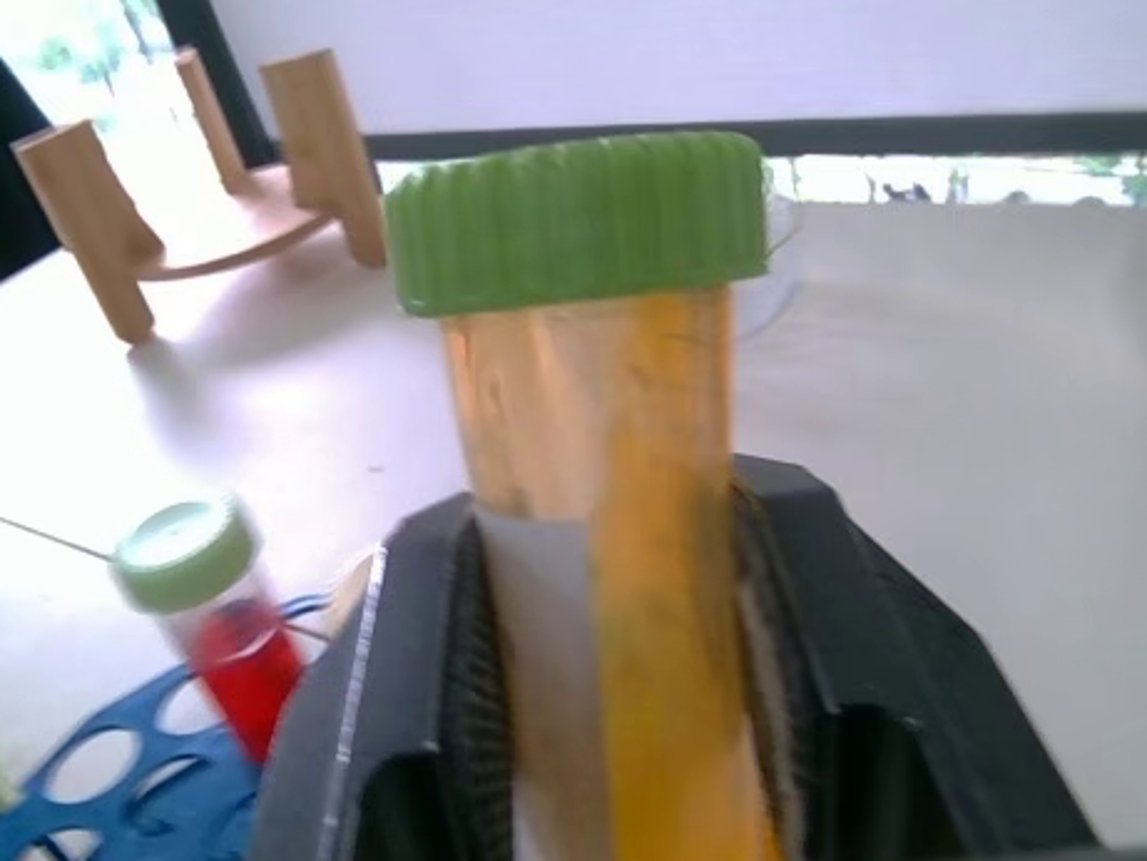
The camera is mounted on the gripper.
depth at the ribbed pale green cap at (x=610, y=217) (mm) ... 73
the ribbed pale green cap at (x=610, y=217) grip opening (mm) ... 12
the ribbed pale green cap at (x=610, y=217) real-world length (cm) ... 3
